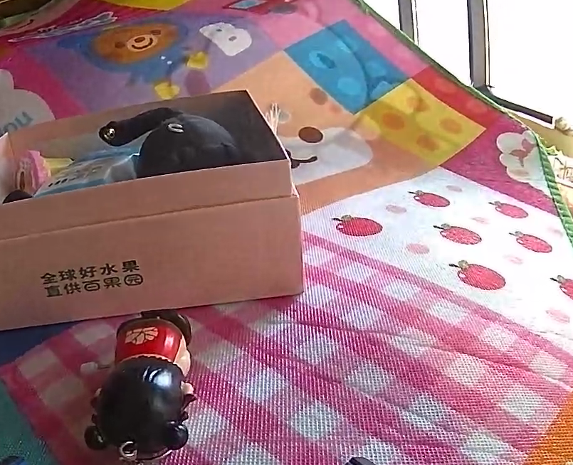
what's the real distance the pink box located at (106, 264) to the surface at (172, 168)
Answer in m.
approx. 0.07 m
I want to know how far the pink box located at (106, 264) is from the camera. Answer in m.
approx. 0.23 m
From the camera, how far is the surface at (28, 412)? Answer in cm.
approx. 18 cm
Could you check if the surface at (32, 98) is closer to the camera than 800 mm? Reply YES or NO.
YES
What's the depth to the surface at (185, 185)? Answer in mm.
approx. 225 mm
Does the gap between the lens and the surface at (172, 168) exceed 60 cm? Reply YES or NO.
NO
